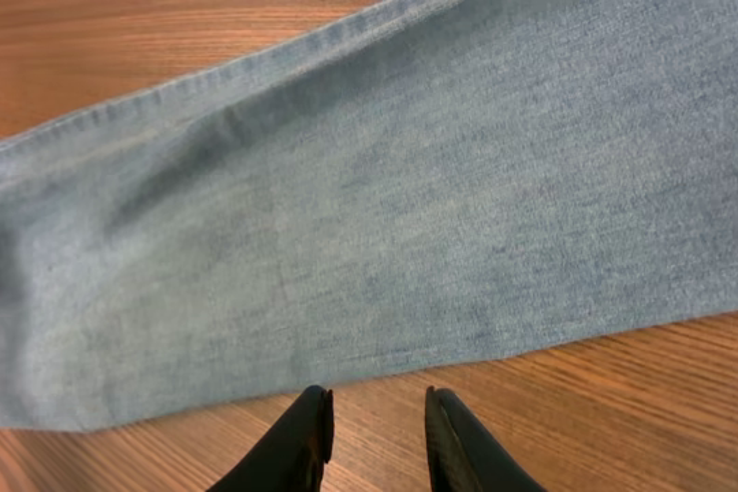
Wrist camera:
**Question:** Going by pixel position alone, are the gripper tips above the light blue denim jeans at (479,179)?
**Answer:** No.

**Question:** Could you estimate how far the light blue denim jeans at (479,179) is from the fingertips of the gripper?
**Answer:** 13.0 centimeters.

